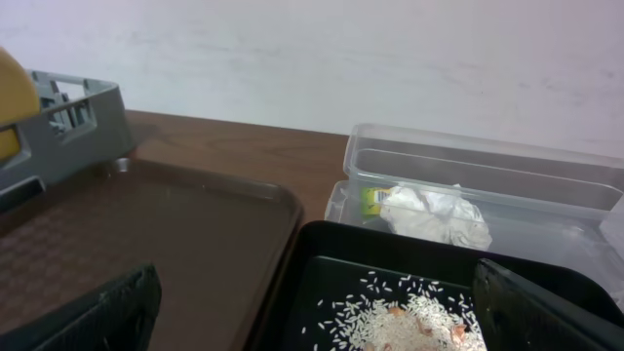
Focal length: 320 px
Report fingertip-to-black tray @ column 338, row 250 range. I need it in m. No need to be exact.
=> Close to 0.24 metres.
